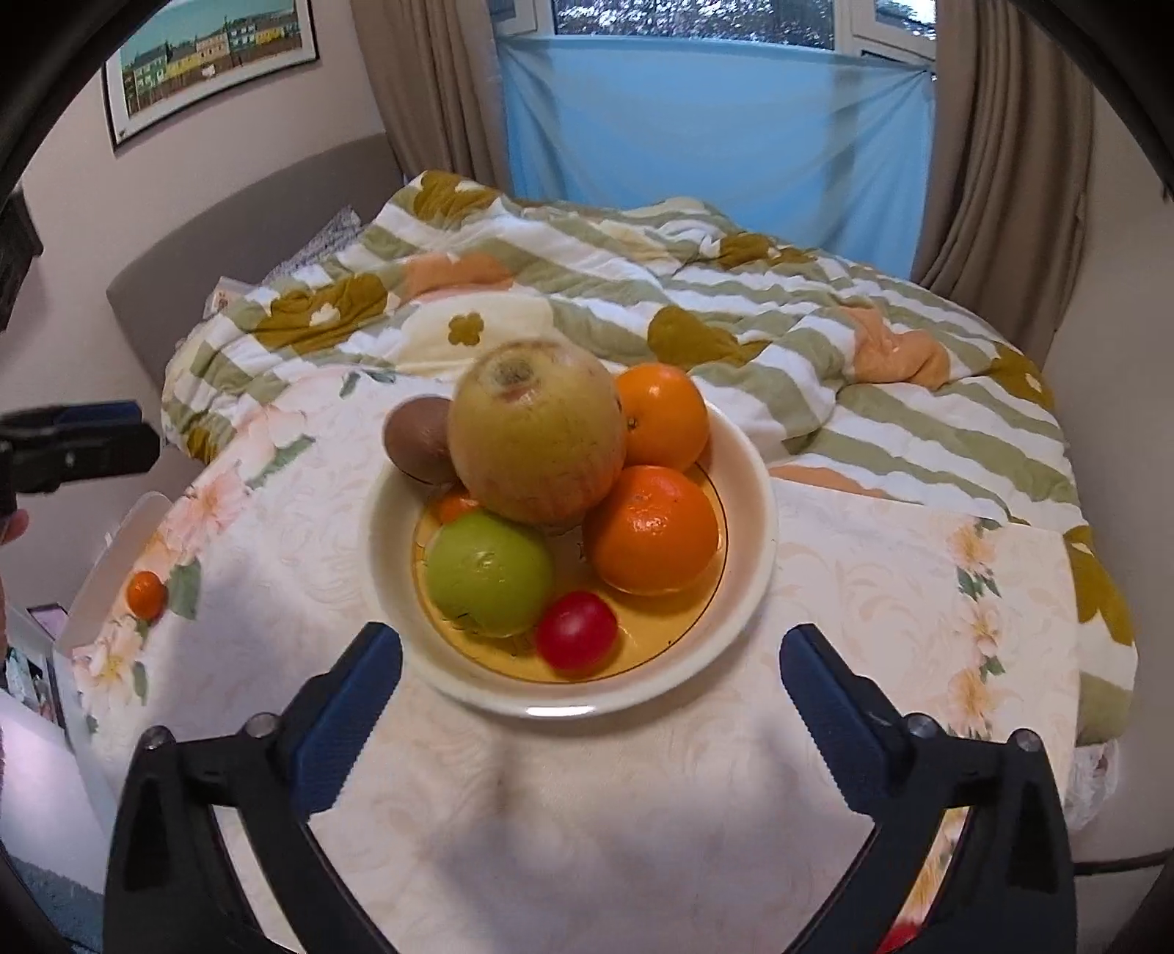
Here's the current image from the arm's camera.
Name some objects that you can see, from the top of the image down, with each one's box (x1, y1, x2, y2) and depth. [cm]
1. striped floral duvet: [164, 172, 1137, 742], 57.4 cm
2. orange fruit: [616, 363, 710, 471], 21.1 cm
3. brown kiwi: [383, 396, 456, 484], 19.7 cm
4. white bowl: [363, 406, 778, 718], 21.9 cm
5. orange fruit: [583, 466, 719, 596], 17.6 cm
6. small orange tomato: [432, 484, 481, 525], 21.2 cm
7. red radish: [536, 591, 619, 672], 17.1 cm

